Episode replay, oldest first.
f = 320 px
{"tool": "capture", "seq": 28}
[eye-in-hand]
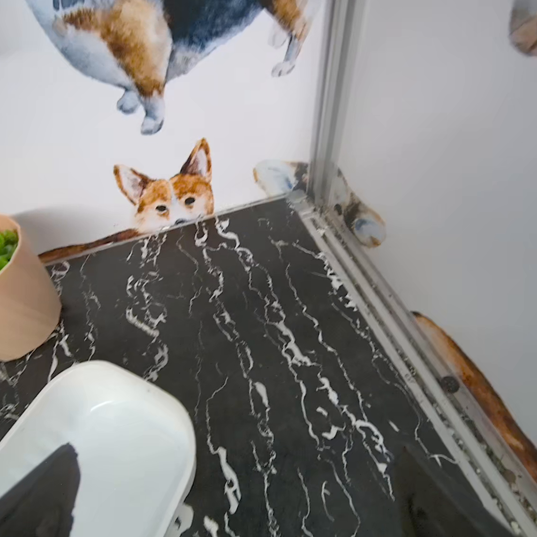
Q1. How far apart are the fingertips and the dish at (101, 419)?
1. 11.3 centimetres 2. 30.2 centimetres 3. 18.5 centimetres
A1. 2

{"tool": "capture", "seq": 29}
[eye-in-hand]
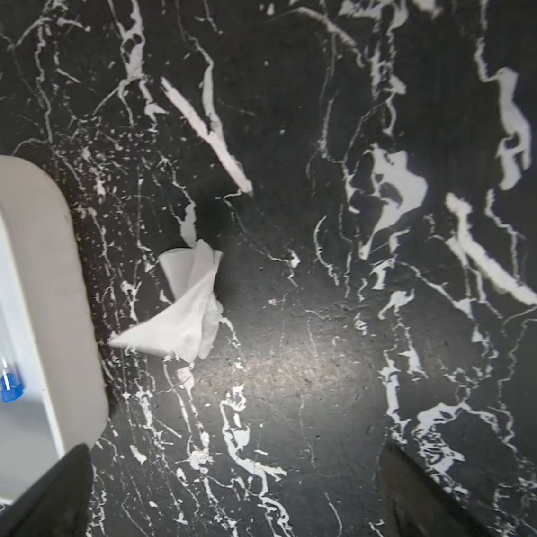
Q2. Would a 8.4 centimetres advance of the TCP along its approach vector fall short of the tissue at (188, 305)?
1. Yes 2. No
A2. 1

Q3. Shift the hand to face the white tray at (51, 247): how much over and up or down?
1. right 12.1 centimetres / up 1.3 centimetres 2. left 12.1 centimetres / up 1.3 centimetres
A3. 2

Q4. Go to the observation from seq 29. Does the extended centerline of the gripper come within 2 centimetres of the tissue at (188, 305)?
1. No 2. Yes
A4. 1

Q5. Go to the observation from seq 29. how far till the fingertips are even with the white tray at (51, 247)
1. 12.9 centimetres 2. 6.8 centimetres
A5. 1

